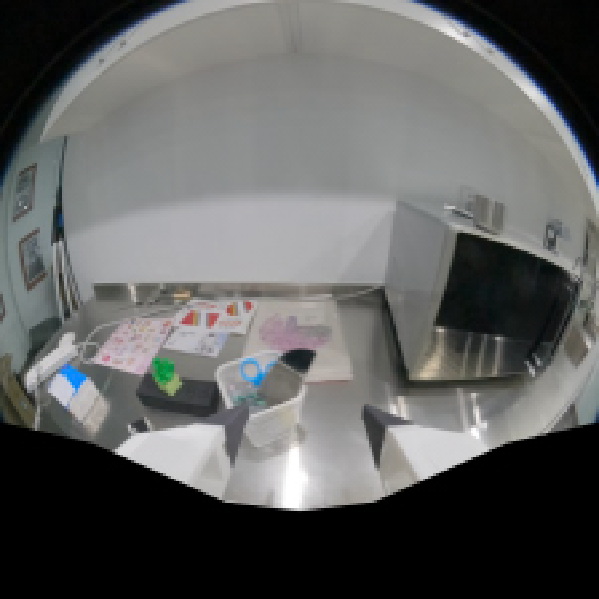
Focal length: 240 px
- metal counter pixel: [348, 402]
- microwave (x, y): [474, 306]
